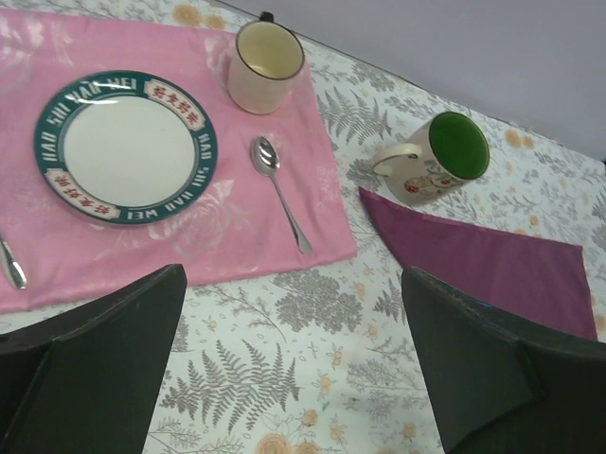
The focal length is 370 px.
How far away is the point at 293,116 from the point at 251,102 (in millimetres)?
68

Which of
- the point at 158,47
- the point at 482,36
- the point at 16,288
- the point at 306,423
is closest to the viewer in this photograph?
the point at 16,288

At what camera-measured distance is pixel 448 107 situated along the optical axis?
0.666 meters

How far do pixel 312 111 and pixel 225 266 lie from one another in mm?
264

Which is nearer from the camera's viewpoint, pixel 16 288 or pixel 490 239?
pixel 16 288

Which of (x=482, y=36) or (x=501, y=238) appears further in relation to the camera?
(x=501, y=238)

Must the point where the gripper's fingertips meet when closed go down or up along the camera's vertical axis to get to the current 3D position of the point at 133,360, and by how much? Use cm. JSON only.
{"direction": "down", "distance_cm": 1.9}

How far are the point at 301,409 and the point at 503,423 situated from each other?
15.83 inches

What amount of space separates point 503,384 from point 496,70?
679 mm

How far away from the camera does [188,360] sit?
414 mm

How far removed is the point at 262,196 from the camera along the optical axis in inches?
19.39

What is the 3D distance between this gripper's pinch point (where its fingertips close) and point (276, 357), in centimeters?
32.7

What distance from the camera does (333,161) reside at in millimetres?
523

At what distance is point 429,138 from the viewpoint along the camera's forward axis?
47.6 cm

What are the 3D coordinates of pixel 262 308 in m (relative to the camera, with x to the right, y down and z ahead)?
(-0.040, 0.096, 0.457)

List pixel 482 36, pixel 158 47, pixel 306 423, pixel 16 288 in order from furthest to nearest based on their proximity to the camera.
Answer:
pixel 482 36 > pixel 158 47 > pixel 306 423 > pixel 16 288

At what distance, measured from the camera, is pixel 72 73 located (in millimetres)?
450

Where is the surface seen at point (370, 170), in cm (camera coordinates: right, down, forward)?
(11.5, -9.1, 56.8)

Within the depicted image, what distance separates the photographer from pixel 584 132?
0.718 m

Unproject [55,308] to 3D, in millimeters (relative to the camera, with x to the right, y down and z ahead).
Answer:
(-252, 82, 385)

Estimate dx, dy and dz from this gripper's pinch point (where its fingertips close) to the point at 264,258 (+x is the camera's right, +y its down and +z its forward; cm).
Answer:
(-3.8, 1.8, 31.9)

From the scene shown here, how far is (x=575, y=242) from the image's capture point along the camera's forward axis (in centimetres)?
67.8

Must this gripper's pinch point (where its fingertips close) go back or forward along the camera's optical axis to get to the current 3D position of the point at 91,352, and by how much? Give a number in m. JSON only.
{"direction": "back", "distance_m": 0.066}

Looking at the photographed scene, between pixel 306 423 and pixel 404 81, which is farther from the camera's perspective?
pixel 404 81

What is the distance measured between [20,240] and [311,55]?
47.5 centimetres

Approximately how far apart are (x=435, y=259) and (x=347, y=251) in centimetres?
15.3

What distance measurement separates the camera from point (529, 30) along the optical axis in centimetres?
53.9
